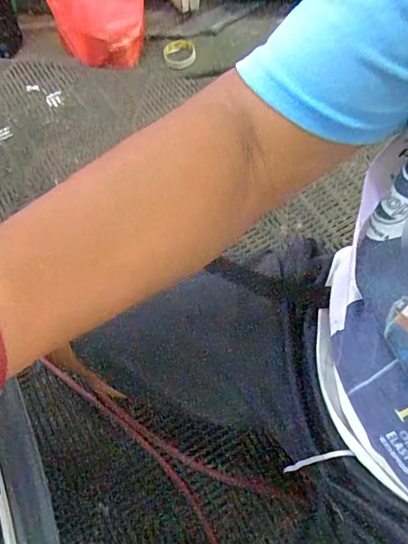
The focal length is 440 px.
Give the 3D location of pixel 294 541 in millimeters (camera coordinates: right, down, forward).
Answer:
(141, 422, 679)

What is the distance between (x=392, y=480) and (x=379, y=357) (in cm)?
12.0

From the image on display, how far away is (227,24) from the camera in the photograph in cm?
122.9

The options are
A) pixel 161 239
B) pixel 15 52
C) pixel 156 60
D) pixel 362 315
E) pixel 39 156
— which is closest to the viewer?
pixel 161 239

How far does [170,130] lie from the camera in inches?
9.86

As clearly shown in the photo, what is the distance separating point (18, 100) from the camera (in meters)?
1.191

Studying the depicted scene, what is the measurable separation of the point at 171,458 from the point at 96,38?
38.55 inches

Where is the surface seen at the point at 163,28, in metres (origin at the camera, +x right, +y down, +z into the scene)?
(-0.109, -0.643, 1.212)

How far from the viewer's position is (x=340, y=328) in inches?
17.11

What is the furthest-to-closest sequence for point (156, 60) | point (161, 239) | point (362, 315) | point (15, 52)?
1. point (15, 52)
2. point (156, 60)
3. point (362, 315)
4. point (161, 239)

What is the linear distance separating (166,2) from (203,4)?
153mm

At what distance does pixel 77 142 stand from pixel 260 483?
0.863 metres

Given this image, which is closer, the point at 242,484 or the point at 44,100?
the point at 242,484

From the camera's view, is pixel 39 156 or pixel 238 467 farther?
pixel 39 156

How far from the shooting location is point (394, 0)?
23.0 centimetres

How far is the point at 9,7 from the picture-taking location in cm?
122.0

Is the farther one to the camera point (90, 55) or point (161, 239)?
point (90, 55)

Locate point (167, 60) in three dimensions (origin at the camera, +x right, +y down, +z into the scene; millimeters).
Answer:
(-100, -559, 1213)

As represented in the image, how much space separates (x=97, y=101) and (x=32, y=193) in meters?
0.300

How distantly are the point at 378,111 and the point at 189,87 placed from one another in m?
1.005

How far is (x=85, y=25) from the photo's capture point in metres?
1.085

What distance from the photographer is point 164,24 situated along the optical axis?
121.2cm

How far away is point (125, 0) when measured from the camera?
109.2 cm
